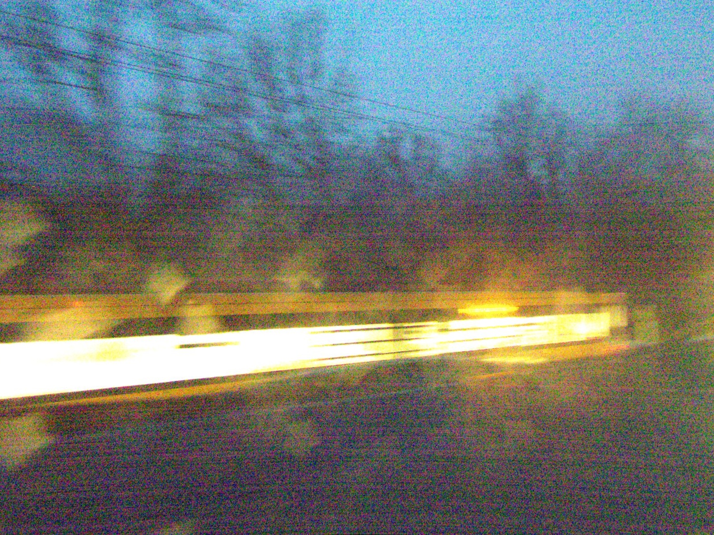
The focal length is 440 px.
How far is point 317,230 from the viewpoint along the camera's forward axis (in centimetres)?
2689

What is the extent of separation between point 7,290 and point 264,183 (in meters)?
25.1

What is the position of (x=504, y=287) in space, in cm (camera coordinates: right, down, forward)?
(533, 71, 1570)

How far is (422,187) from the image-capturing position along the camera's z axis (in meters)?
43.6

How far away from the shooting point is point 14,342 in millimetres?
8916

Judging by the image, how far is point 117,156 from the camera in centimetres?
1884

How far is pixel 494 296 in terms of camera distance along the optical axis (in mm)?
15324

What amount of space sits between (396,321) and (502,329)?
123 inches

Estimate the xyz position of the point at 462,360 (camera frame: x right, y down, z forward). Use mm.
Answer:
(1873, 1579, 7721)

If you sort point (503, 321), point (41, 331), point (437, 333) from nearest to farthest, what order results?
point (41, 331)
point (437, 333)
point (503, 321)

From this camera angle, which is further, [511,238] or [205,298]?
[511,238]

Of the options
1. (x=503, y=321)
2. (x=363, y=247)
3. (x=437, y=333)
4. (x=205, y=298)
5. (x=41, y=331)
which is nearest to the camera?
(x=41, y=331)

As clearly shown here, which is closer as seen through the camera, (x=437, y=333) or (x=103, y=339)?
(x=103, y=339)

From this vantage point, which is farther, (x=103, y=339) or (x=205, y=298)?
(x=205, y=298)

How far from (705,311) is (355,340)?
9.68 metres

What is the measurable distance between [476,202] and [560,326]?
69.2 ft

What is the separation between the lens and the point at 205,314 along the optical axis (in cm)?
1068

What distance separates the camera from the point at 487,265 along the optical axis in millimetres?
32583

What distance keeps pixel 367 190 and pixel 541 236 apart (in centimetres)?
1460

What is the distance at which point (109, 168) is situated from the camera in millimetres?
18572

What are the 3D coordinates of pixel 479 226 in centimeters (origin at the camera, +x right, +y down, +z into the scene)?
(897, -291, 3205)

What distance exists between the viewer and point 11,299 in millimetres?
8912

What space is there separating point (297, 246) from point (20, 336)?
24778mm
